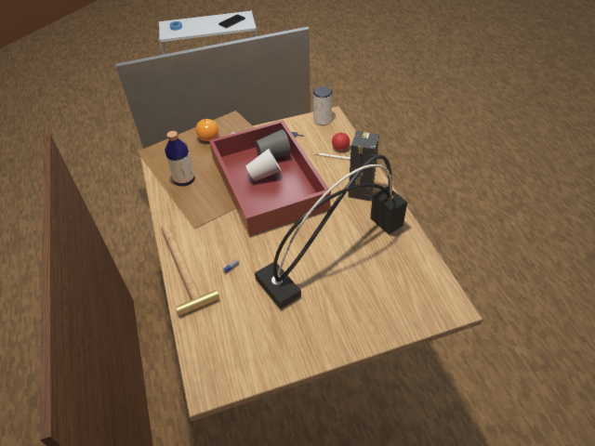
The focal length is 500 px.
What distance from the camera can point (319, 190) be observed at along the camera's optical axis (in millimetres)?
1523

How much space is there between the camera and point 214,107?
6.983ft

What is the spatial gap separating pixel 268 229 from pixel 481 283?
127.3cm

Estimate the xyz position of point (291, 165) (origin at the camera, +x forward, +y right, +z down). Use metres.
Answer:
(1.651, -0.020, -0.188)

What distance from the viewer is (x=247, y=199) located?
155.4 centimetres

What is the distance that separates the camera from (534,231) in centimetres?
249.7

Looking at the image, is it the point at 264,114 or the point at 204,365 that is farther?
the point at 264,114

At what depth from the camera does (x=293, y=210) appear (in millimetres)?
1456

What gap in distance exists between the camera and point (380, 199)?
1399 mm

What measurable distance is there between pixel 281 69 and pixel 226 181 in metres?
0.766

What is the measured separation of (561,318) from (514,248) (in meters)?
0.400

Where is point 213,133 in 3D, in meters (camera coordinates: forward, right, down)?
(1.717, -0.288, -0.307)

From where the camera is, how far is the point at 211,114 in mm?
2150

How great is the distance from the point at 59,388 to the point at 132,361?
86.5 centimetres

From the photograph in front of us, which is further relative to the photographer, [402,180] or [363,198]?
[402,180]

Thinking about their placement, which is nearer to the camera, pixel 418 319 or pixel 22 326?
pixel 418 319

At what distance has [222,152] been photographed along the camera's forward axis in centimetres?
168.2
